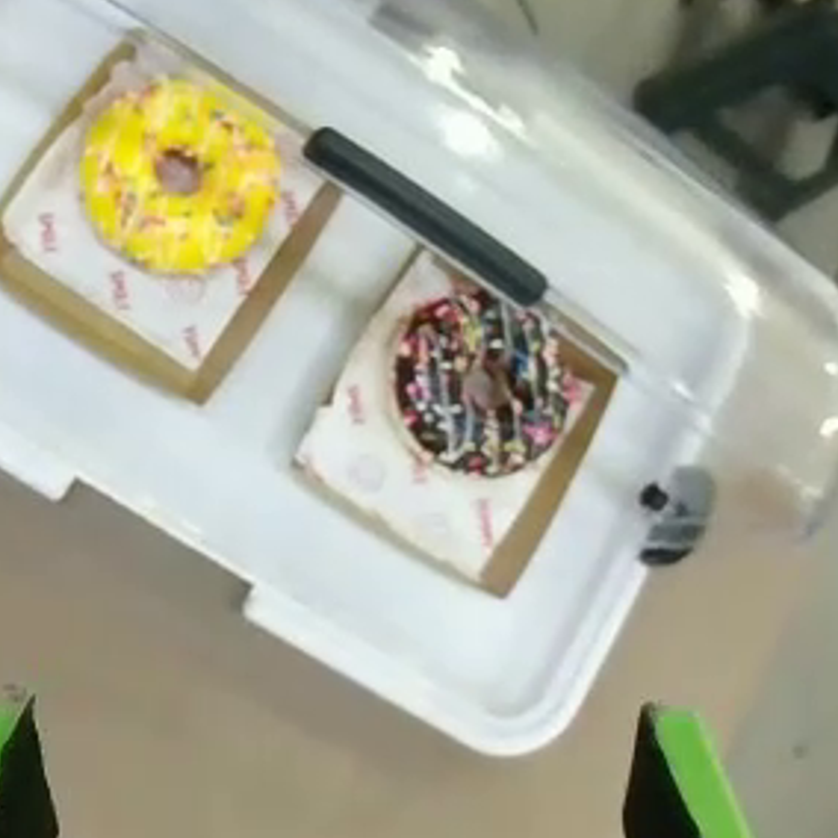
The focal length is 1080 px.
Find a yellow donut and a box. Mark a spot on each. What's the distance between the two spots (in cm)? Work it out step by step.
Yellow donut: at (178, 160), depth ≈ 50.3 cm
Box: at (140, 320), depth ≈ 51.2 cm
Difference across the image ≈ 7.8 cm
Depth difference = 51.2 − 50.3 = 0.9 cm
Distance = √(difference across the image² + depth difference²) = √(7.8² + 0.9²) = 7.9 cm
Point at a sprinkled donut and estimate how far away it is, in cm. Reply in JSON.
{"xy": [479, 382], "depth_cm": 51.4}
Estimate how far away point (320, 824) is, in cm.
52.7
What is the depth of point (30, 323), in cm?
49.9
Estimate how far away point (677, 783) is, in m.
0.116
